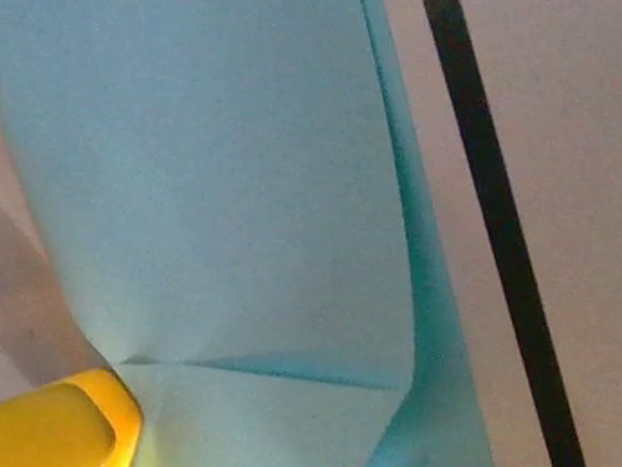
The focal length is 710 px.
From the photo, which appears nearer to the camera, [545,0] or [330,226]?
[545,0]

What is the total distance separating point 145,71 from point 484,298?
0.062 m

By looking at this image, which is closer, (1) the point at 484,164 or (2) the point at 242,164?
(1) the point at 484,164

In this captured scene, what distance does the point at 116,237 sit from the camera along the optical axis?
0.426ft

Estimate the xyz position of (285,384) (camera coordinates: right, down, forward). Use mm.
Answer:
(-4, 23, 105)

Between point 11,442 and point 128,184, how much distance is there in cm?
4.7

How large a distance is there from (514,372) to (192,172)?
56mm

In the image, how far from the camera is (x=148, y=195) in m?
0.118

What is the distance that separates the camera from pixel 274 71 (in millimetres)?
89

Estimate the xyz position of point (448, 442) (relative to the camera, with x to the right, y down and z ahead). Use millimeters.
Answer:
(16, 25, 86)

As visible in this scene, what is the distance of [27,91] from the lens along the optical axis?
0.138 metres

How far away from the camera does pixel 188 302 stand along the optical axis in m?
0.118

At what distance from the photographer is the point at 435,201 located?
7.7 cm

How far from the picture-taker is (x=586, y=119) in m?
0.064

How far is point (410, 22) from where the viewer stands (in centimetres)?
7.4

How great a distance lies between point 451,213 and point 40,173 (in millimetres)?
100

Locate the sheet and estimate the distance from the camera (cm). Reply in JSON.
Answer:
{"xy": [206, 114], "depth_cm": 10.1}
